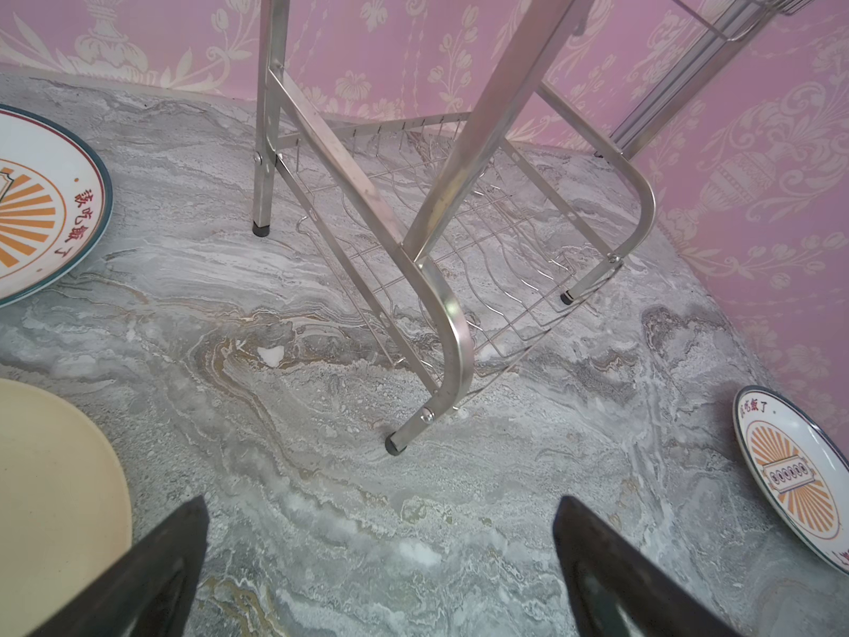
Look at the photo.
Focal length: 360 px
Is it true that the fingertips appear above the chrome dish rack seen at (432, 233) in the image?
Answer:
No.
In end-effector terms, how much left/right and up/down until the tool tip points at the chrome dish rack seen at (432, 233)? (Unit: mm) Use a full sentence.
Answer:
For a straight-on approach to the chrome dish rack seen at (432, 233), shift the end effector 25 mm to the right and 42 mm up.
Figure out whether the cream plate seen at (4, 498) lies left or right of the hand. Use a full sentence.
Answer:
For alignment with the cream plate seen at (4, 498), the direction of travel is left.
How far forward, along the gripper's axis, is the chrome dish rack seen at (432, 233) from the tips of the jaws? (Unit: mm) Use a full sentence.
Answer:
To be level with the chrome dish rack seen at (432, 233), the gripper must still advance 108 mm.
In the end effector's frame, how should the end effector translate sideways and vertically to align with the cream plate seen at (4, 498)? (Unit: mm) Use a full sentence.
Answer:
The alignment correction needed for the cream plate seen at (4, 498) in the gripper frame is 210 mm to the left and 88 mm down.
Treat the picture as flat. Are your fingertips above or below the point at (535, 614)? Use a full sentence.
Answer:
The fingertips appear above the point at (535, 614) in the picture.
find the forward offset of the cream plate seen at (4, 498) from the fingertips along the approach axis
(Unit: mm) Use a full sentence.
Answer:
In the pointing direction, the distance still to close between the jaws and the cream plate seen at (4, 498) is 71 mm.
